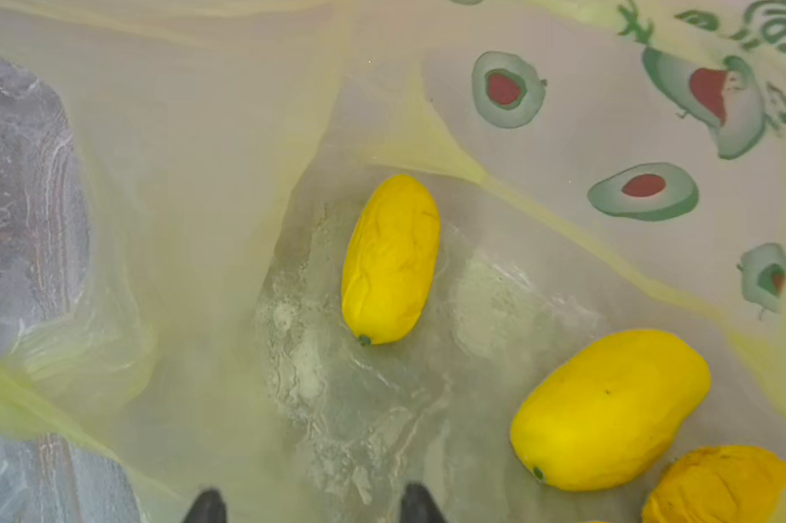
Measured from the camera, the yellow oblong fruit seen at <392, 251> is 31.1 centimetres away.
The 3D distance between the bag seen at <682, 17> and the yellow oblong fruit seen at <392, 251> comes to 17.8 centimetres.
For the yellow oblong fruit seen at <392, 251>, the width is 4.9 centimetres.
